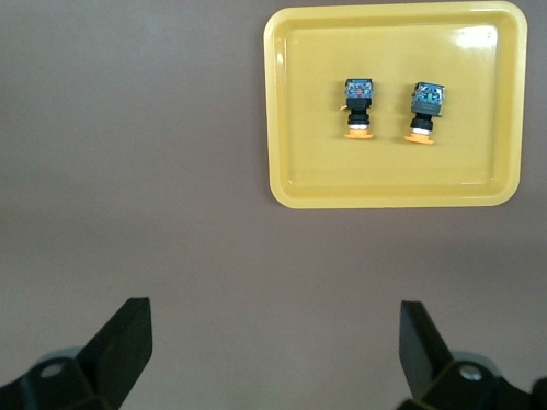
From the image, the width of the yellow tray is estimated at 0.329 m.
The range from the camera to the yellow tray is 0.559 m.
